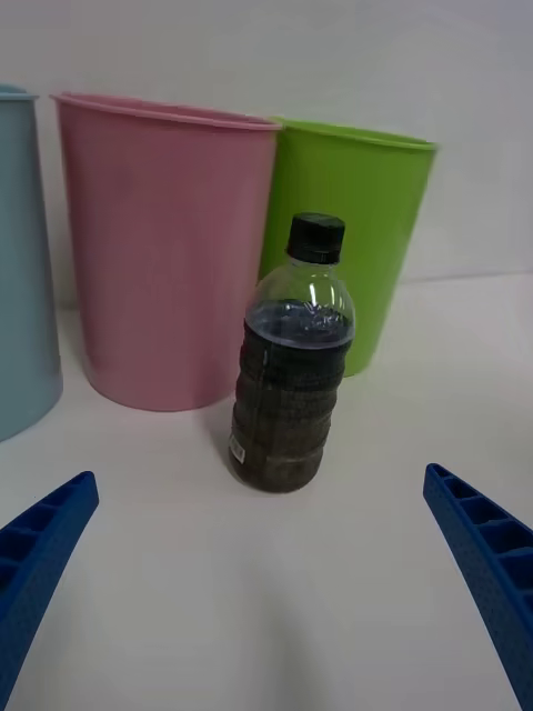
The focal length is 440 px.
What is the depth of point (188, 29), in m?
0.405
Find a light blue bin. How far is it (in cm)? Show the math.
Location: (30, 369)
Endpoints: (31, 96), (31, 424)
Size in the image = 424 - 96 = 328 px
True size ≈ 22.2 cm
Depth = focal length · true size / size in the image = 440 · 22.2 / 328 = 29.8 cm
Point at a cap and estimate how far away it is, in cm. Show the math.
Location: (315, 238)
Endpoints: (290, 233), (341, 242)
Size in the image = √((341 - 290)² + (242 - 233)²) = 52 px
True size ≈ 2.9 cm
Depth = focal length · true size / size in the image = 440 · 2.9 / 52 = 24.5 cm
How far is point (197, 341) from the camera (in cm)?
34.2
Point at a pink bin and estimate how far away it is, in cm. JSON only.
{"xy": [167, 233], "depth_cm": 28.9}
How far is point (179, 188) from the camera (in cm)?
27.4
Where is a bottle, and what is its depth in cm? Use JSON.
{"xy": [299, 331], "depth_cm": 24.4}
